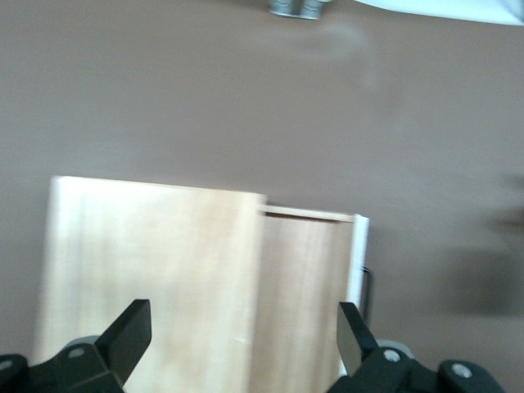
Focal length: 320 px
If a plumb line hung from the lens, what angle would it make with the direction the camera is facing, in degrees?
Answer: 3 degrees
